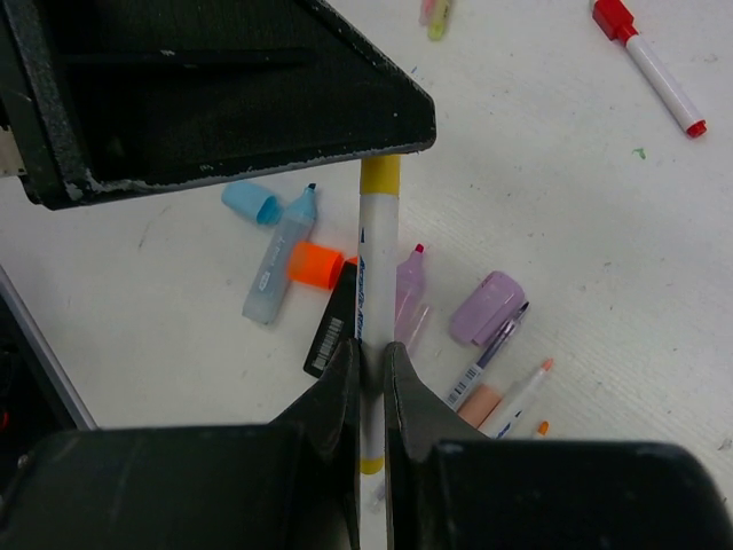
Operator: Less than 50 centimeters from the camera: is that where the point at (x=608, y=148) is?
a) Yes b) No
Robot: a
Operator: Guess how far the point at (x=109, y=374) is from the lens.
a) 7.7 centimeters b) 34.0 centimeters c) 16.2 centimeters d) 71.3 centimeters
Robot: b
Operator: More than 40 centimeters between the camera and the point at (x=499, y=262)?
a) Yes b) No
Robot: b
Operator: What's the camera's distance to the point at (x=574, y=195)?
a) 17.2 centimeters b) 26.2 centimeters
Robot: b
